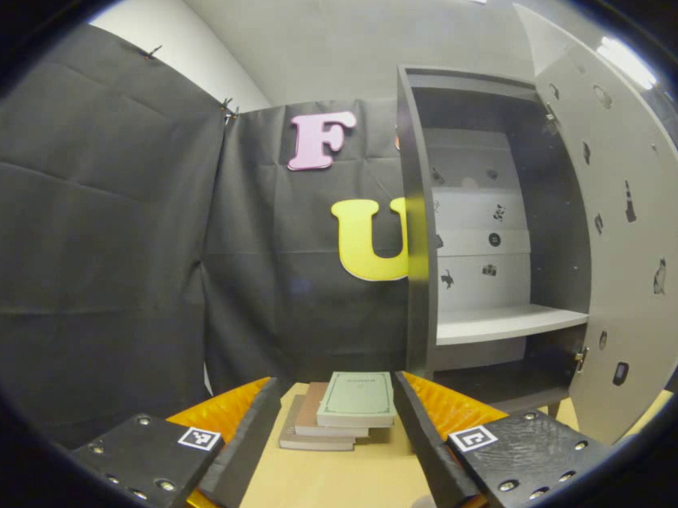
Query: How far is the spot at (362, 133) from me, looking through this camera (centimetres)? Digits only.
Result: 101.8
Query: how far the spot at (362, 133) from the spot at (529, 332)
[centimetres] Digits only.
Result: 104.0
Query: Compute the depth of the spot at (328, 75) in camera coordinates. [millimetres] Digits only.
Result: 1999
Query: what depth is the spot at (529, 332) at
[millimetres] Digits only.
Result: 357
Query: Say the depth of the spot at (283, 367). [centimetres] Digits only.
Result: 88.8
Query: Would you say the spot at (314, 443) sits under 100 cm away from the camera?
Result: yes
